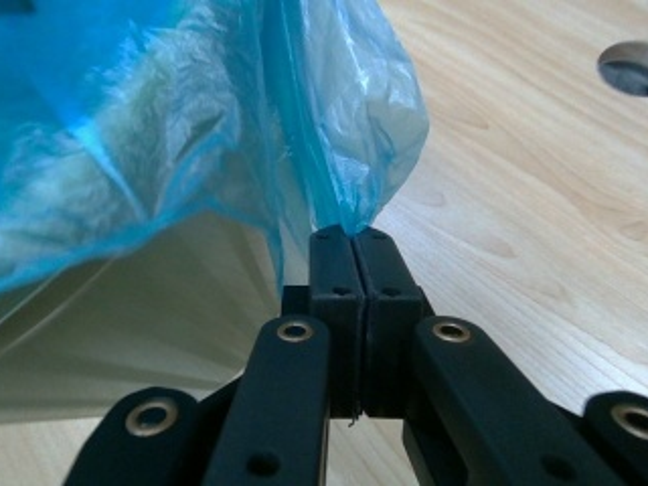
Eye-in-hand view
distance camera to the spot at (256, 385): 60 mm
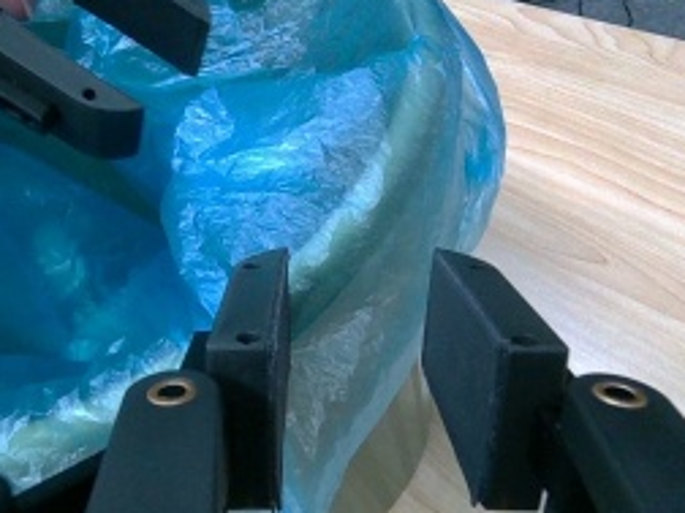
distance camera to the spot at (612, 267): 323 mm
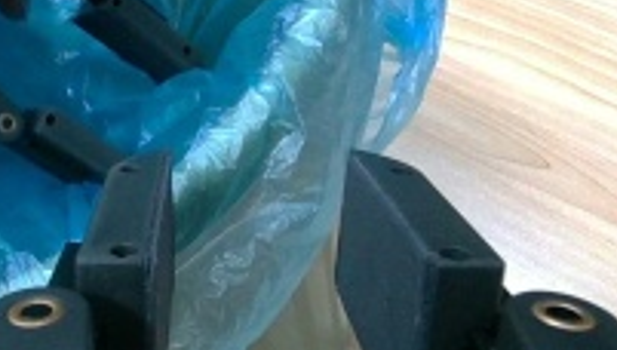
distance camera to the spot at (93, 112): 231 mm
